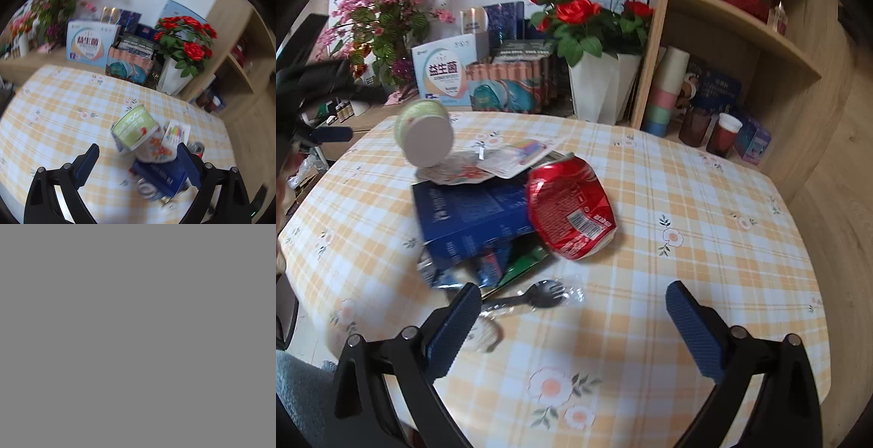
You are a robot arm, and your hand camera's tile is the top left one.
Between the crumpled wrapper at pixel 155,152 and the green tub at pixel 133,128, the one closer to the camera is the green tub.
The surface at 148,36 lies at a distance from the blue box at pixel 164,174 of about 653 millimetres.
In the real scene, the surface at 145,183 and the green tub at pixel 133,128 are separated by 151 millimetres, point to point.
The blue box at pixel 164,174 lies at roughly 197 millimetres from the camera.
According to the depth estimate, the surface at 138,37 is 458 millimetres from the camera.
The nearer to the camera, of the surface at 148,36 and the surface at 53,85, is the surface at 53,85.
